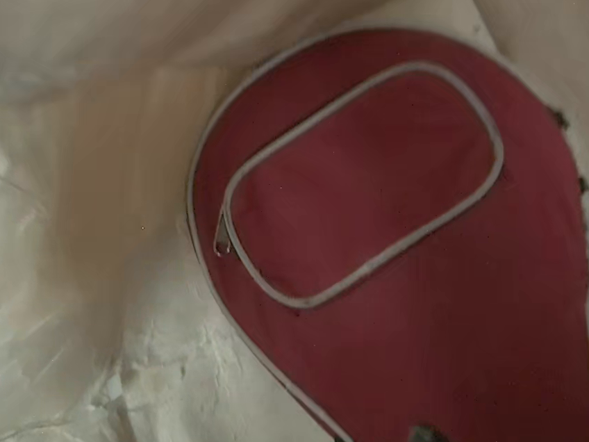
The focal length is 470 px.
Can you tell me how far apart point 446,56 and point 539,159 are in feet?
0.21

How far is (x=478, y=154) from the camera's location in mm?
262

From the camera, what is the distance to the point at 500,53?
10.49 inches

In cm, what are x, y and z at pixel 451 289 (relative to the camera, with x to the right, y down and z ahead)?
(7.0, 2.9, 24.9)

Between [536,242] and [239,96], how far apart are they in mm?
162

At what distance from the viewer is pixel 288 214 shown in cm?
24.9

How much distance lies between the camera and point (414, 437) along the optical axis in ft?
0.35

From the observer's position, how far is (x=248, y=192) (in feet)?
0.82

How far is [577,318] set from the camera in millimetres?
258

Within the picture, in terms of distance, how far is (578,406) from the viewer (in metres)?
0.25

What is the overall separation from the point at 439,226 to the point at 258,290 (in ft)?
0.31

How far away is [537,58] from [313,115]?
107 millimetres

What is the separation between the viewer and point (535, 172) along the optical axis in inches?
10.39

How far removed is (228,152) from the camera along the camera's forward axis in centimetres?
25.4

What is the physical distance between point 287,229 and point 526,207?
116mm

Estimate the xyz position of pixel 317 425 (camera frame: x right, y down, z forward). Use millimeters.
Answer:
(8, 95, 251)

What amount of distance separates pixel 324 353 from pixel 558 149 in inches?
5.85

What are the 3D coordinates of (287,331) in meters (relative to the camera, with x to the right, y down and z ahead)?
(-0.007, 0.052, 0.246)
